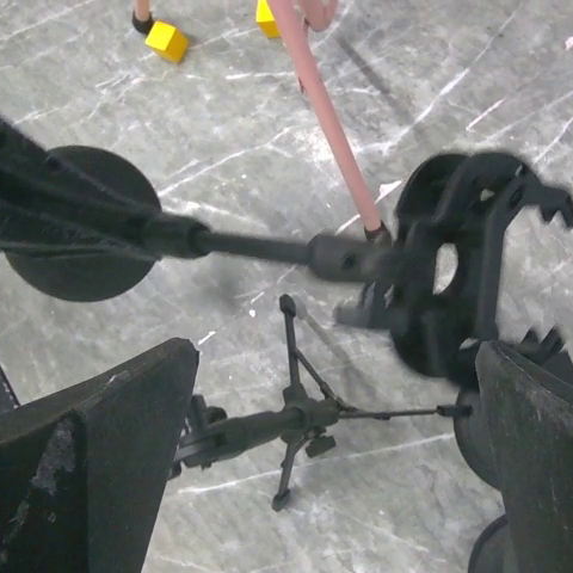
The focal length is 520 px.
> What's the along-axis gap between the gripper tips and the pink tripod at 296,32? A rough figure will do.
23cm
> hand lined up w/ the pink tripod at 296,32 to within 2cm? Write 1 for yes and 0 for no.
0
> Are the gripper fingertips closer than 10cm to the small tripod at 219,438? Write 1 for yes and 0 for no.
0
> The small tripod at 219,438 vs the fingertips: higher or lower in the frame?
lower
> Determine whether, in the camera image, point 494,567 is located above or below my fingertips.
below
